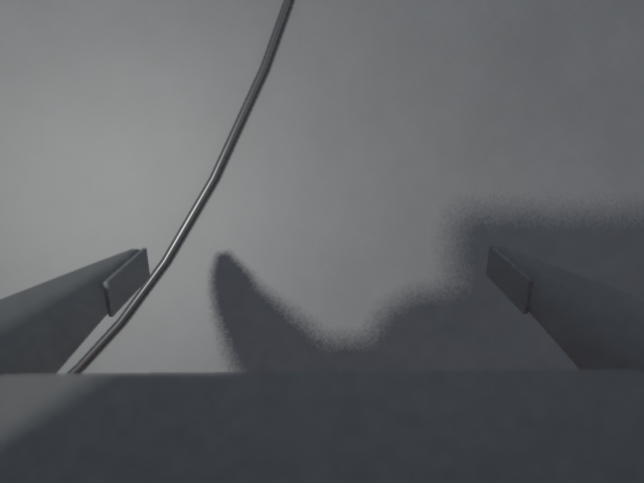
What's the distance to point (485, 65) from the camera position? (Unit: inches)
7.2 inches.
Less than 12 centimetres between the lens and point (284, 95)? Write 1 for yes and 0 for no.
0
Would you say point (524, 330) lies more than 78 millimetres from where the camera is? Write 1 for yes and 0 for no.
1
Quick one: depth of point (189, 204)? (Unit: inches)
I'd say 7.0 inches.
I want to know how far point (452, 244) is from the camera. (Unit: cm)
18.6 centimetres or so.
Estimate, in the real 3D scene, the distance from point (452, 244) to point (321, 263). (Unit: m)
Straight line: 0.055 metres.
